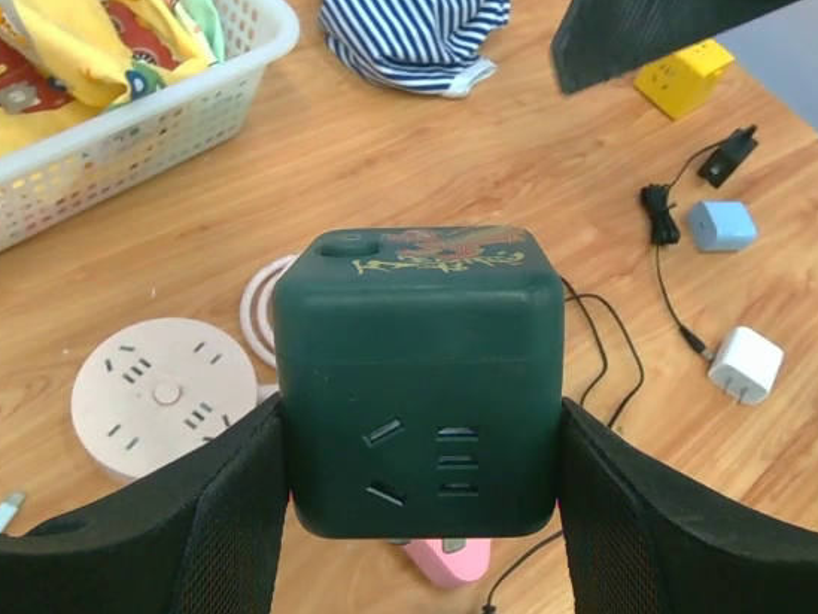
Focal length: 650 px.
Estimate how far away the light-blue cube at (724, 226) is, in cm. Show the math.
Physical span ≈ 5.4 cm
Edge pixels: (689, 226), (754, 226)
Span in the image = 754 - 689 = 65 px
Distance = focal length × physical span / span in the image = 650 × 5.4 / 65 = 54.0 cm
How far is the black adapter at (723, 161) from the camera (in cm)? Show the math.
Physical span ≈ 6.8 cm
Edge pixels: (706, 181), (755, 127)
Span in the image = √((755 - 706)² + (181 - 127)²) = 73 px
Distance = focal length × physical span / span in the image = 650 × 6.8 / 73 = 60.5 cm
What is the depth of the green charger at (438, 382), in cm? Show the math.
Physical span ≈ 5.3 cm
Edge pixels: (280, 384), (560, 381)
Span in the image = √((560 - 280)² + (384 - 381)²) = 280 px
Distance = focal length × physical span / span in the image = 650 × 5.3 / 280 = 12.3 cm
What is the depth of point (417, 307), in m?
0.116
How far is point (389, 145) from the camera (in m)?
0.543
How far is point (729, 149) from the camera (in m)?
0.588
